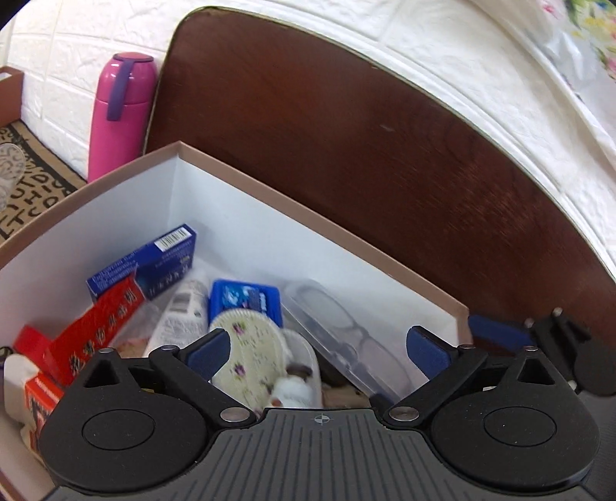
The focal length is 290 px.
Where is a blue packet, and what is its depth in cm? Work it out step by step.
Position in the image: (246, 298)
Edge pixels: (208, 301), (280, 304)
Apparent size = sqrt((280 - 208)^2 + (304 - 301)^2) = 72 px
Actual size ≈ 6.0 cm
Distance = focal length * actual size / apparent size = 290 * 6.0 / 72 = 24.2 cm
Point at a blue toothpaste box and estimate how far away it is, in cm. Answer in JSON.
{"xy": [149, 266], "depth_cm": 20.6}
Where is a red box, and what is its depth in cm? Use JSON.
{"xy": [96, 328], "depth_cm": 14.2}
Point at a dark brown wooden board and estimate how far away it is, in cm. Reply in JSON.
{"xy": [366, 154], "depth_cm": 20.5}
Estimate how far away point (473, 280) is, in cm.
23.2
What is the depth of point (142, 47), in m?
0.20
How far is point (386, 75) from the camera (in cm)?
17.0
